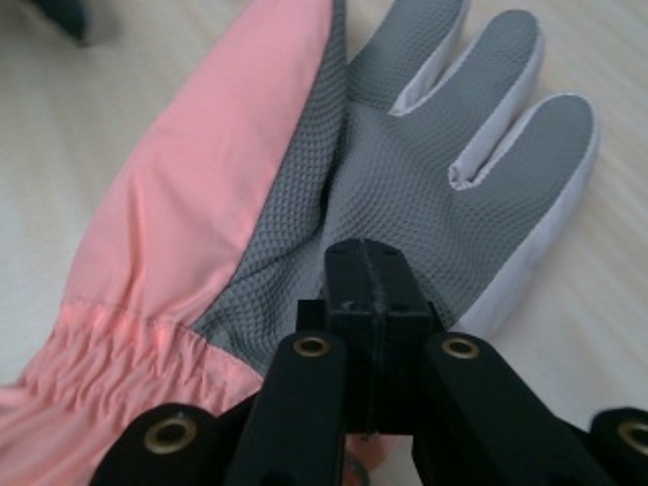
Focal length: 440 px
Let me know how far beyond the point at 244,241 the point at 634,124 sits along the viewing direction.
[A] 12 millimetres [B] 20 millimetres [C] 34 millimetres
[C] 34 millimetres
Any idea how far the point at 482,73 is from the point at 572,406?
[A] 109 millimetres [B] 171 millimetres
[A] 109 millimetres
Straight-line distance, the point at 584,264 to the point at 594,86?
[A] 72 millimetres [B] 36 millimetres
[A] 72 millimetres
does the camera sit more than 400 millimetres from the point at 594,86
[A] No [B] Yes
[A] No
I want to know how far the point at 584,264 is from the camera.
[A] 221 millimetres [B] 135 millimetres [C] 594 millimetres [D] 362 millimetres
[B] 135 millimetres
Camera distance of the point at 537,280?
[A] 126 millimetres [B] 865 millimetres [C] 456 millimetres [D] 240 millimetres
[A] 126 millimetres
